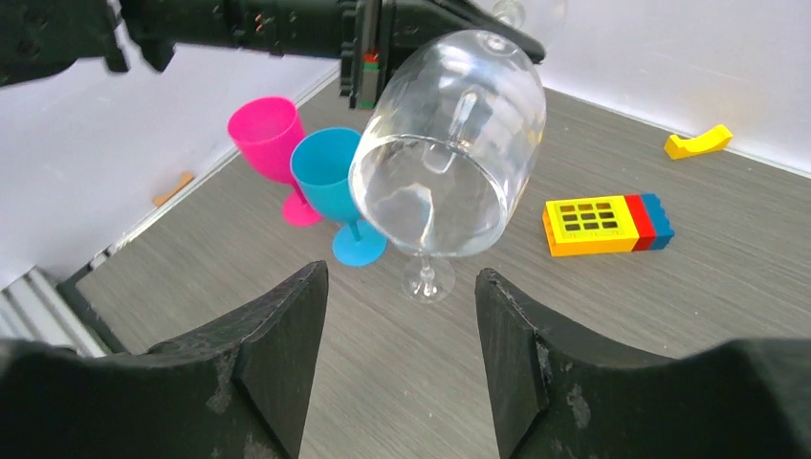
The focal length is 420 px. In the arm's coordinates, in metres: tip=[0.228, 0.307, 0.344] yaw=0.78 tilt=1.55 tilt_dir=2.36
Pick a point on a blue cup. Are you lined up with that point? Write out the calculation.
Blue cup: at (322, 157)
Where the gripper would land, going straight down: (453, 450)
Offset right in the image ≈ -0.122 m
Offset up in the image ≈ 0.276 m
Image right, in the arm's axes = (cos(yaw), sin(yaw)) = (cos(0.78), sin(0.78)) = (0.711, 0.703)
Image up, in the arm's axes = (-sin(yaw), cos(yaw)) = (-0.703, 0.711)
Move = offset right × image right + offset up × image up = -0.122 × (0.711, 0.703) + 0.276 × (-0.703, 0.711) = (-0.281, 0.110) m
New position = tip + move = (0.228, 0.307) + (-0.281, 0.110) = (-0.053, 0.417) m
Distance to move = √((-0.281)² + 0.110²) = 0.302 m
Lined up (within 0.02 m)? 0.302 ≥ 0.02, so no
